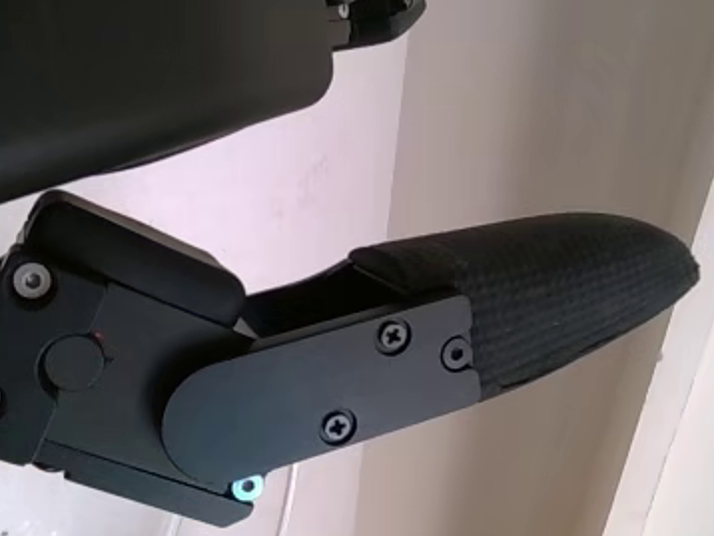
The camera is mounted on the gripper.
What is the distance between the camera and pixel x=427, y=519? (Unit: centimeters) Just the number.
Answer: 65.2
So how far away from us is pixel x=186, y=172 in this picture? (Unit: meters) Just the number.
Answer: 0.289
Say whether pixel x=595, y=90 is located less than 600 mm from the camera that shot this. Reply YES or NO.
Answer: YES
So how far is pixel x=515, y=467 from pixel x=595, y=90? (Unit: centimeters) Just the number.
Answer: 28.6
